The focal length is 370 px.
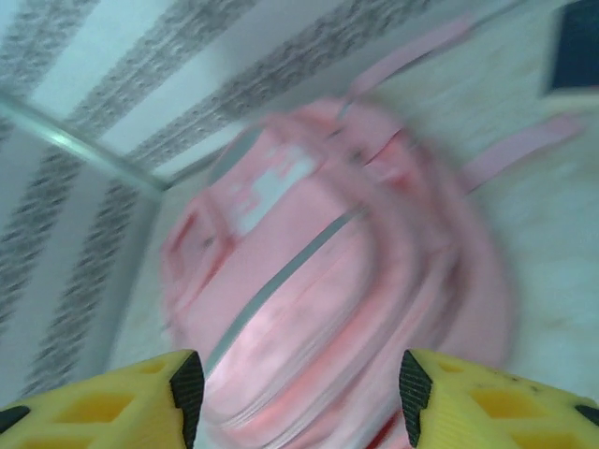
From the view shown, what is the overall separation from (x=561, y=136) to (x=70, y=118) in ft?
2.689

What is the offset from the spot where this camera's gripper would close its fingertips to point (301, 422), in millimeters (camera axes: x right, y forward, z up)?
(1, 179, -109)

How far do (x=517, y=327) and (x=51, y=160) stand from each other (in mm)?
851

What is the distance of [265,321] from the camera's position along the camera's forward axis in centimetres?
29.0

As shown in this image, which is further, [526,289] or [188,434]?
[526,289]

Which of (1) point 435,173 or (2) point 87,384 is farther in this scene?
(1) point 435,173

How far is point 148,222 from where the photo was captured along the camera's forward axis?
881 mm

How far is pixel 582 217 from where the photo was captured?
0.286 metres

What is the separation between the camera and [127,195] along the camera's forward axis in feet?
2.821

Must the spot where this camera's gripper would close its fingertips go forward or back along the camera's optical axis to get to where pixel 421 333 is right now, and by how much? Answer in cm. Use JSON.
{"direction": "forward", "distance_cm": 16.1}

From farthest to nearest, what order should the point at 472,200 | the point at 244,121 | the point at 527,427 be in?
the point at 244,121, the point at 472,200, the point at 527,427

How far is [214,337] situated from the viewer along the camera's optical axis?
319mm

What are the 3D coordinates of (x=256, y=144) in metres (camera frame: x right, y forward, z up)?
(-0.053, 0.454, 0.104)

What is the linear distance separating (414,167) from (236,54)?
355 millimetres

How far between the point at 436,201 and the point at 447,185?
0.026 m

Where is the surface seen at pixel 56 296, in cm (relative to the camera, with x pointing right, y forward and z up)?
(-47.1, 70.7, -13.1)

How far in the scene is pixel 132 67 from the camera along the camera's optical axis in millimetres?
604

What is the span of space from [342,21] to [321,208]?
31.1 cm

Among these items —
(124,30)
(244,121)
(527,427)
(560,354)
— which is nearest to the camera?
(527,427)

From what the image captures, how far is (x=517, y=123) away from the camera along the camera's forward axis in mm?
353

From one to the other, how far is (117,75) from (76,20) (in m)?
0.098

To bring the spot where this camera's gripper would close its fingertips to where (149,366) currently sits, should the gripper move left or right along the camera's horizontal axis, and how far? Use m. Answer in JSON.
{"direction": "left", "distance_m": 0.034}

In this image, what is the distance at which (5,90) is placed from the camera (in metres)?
0.685

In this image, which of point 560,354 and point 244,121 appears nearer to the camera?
point 560,354

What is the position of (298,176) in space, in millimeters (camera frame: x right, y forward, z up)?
(-2, 381, 54)

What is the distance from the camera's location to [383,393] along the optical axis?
241 mm

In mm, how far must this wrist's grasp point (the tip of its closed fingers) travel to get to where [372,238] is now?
195
